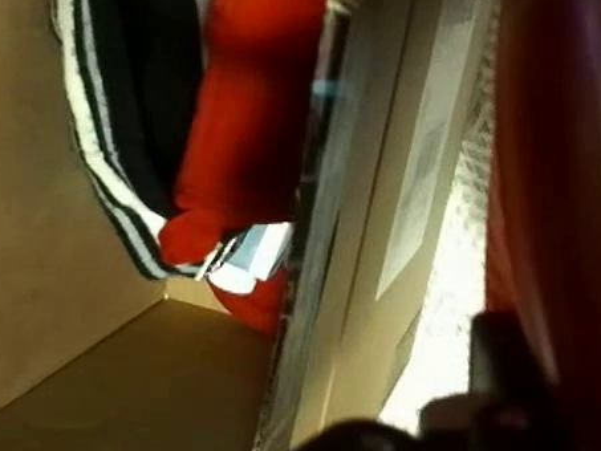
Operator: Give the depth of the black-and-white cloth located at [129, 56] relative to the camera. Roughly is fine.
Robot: about 0.39 metres
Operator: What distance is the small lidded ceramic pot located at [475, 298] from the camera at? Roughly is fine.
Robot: not in this picture
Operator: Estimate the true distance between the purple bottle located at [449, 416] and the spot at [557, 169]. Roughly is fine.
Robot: not found
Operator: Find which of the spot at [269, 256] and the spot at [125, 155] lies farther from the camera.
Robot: the spot at [269, 256]
